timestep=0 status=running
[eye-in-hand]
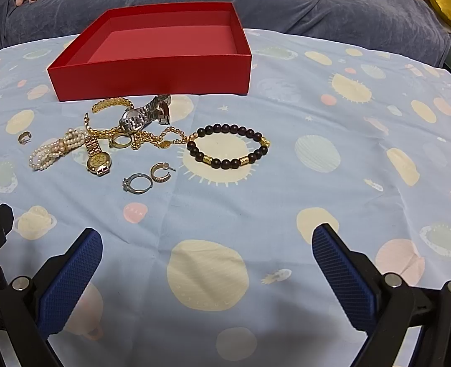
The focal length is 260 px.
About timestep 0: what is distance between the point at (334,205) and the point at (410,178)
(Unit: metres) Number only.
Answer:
0.107
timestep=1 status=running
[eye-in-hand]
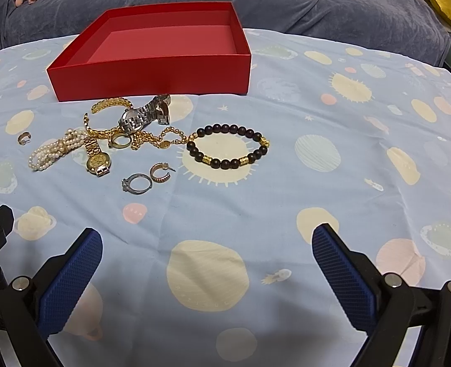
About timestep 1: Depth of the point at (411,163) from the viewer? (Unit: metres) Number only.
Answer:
0.229
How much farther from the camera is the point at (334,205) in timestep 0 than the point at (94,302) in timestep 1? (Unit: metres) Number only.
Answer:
0.057
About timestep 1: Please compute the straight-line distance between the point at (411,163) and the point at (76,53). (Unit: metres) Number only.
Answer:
0.454
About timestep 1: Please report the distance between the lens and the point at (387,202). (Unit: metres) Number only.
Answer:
0.198
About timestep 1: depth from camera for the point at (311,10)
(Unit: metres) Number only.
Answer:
0.721
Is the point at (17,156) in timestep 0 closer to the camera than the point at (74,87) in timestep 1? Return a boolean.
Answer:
True
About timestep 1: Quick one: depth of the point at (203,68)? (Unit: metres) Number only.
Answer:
0.251
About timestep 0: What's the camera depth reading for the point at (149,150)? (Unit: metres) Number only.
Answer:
0.224
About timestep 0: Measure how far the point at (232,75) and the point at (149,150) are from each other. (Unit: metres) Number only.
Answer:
0.121
